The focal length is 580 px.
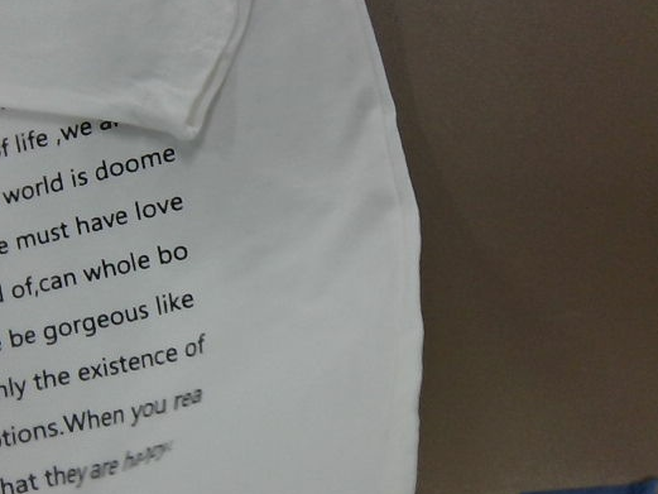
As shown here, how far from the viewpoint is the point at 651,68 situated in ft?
0.793

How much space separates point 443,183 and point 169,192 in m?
0.118

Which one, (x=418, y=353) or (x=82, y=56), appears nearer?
(x=418, y=353)

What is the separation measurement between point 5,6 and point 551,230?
0.260 meters

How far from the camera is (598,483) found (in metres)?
0.235

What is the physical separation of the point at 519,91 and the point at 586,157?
39mm

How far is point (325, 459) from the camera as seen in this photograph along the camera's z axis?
212mm

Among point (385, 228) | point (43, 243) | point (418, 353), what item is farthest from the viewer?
point (43, 243)

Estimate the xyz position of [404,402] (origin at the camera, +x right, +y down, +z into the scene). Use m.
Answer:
(0.026, 0.054, 0.203)

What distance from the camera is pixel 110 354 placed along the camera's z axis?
9.99 inches

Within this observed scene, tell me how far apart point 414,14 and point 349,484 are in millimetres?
192

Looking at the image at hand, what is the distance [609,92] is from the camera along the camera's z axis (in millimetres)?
243

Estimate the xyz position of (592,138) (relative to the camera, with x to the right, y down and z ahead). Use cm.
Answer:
(10.9, -4.5, 24.3)

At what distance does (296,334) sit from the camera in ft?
0.782

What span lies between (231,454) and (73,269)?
10.6 cm

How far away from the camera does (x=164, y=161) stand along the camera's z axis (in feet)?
0.839

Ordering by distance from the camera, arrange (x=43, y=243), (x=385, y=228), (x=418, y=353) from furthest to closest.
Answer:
(x=43, y=243) > (x=385, y=228) > (x=418, y=353)

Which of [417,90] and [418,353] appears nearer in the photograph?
[418,353]

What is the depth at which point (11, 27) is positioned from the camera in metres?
0.266

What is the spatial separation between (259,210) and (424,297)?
3.14 inches

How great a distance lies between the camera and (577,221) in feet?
0.793

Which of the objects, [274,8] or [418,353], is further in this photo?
[274,8]

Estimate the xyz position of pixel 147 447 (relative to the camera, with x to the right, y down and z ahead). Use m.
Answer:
(-0.079, 0.087, 0.250)
